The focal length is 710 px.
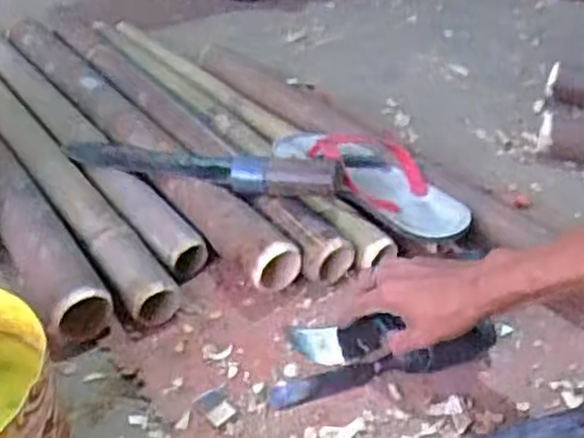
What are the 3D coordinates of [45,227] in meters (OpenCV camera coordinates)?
(-0.233, 0.008, 0.687)

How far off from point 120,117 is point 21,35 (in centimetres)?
30.1

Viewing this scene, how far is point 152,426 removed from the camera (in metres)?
0.572

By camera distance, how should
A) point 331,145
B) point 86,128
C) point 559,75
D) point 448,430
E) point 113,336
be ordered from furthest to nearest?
point 559,75 → point 86,128 → point 331,145 → point 113,336 → point 448,430

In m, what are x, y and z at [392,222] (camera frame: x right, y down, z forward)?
(0.098, 0.003, 0.690)

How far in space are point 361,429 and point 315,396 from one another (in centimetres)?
4.8

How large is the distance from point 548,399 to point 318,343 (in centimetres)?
20.0

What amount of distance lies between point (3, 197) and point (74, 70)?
0.280 meters

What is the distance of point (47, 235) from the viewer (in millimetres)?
677

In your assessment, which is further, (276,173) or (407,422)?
(276,173)

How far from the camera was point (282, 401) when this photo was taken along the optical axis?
0.590 meters

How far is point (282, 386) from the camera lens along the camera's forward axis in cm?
59.9

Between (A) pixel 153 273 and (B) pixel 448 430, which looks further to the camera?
(A) pixel 153 273

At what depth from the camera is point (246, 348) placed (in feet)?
2.074

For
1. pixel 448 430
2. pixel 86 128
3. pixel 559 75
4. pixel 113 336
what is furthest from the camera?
pixel 559 75

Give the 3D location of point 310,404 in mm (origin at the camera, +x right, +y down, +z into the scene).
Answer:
(15, 152, 585)

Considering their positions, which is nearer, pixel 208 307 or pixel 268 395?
pixel 268 395

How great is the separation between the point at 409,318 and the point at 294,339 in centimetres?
12.5

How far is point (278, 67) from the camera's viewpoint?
1.013 meters

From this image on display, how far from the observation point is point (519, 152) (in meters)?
0.868

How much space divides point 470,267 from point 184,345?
0.260m

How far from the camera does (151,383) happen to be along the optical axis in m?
0.602

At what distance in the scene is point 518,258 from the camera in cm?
50.5
